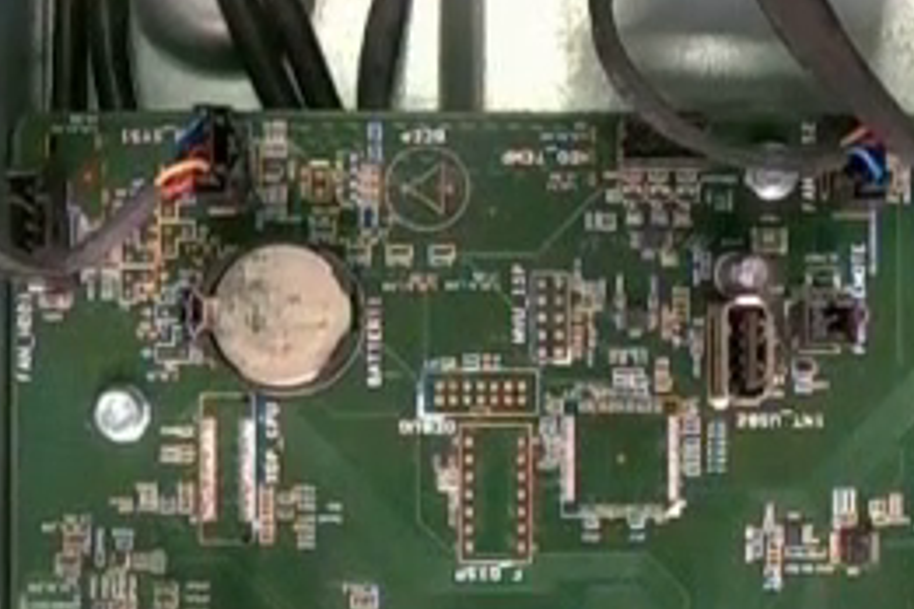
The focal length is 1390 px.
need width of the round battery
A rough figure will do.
About 2 centimeters, judging by the image.
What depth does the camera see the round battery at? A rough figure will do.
That's 20 centimeters.
